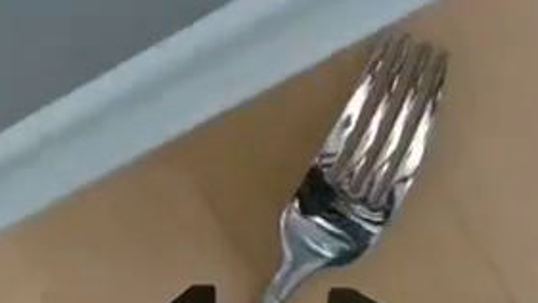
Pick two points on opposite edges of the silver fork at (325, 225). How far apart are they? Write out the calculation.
Actual size ≈ 2.0 cm
Edge pixels: (288, 204), (366, 249)
Size in pixels = √((366 - 288)² + (249 - 204)²) = 90 px
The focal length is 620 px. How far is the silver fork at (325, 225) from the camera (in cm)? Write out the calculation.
Depth = focal length × actual size / size in pixels = 620 × 2.0 / 90 = 13.8 cm
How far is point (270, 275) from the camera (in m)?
0.145
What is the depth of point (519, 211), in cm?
14.0
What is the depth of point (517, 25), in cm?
13.3
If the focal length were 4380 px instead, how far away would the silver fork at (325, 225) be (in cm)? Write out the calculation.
Depth = focal length × actual size / size in pixels = 4380 × 2.0 / 90 = 97.3 cm
